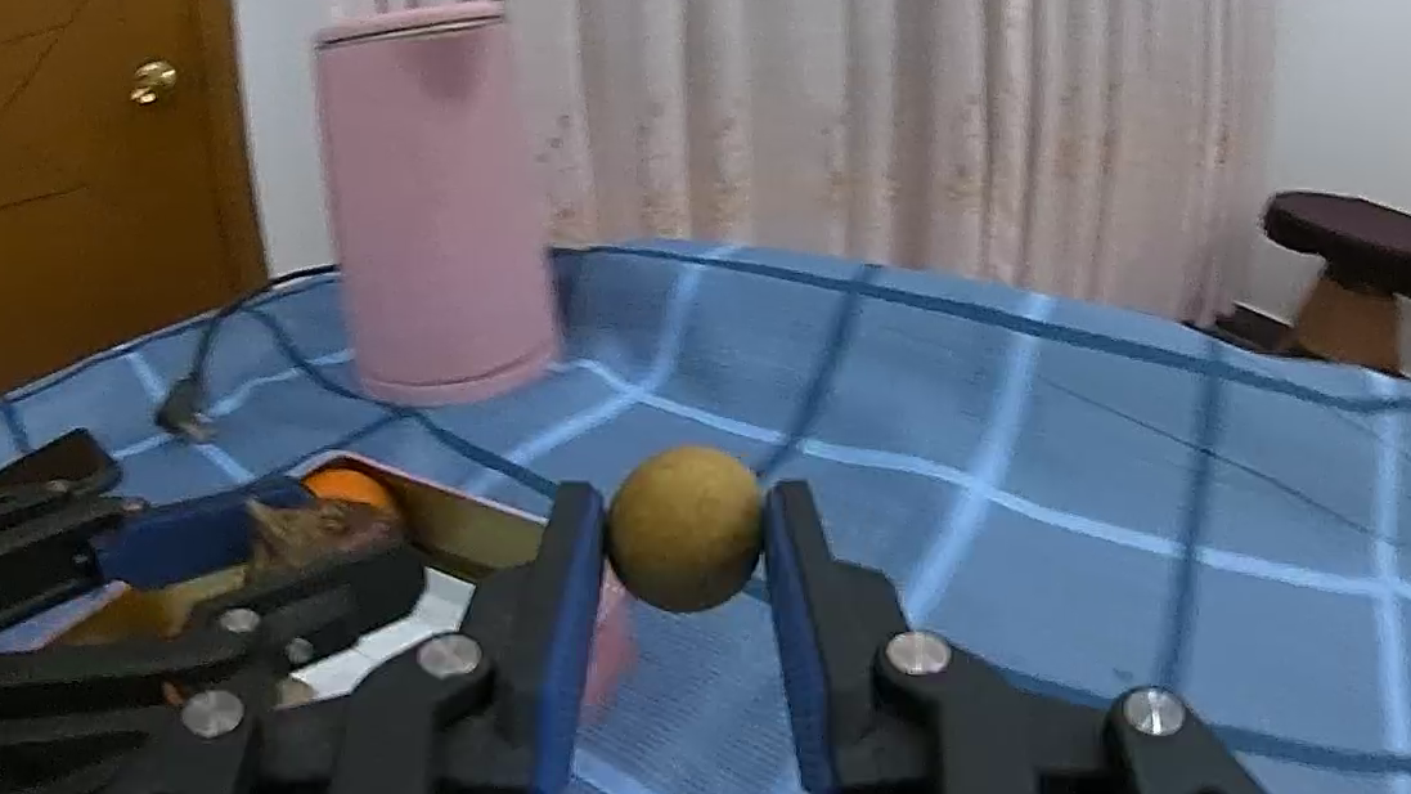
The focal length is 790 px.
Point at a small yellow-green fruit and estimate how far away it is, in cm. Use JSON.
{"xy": [682, 521], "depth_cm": 11.6}
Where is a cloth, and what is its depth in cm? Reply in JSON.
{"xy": [1275, 528], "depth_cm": 27.1}
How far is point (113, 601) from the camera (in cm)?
20.9
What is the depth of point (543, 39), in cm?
104.9
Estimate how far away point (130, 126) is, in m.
0.911
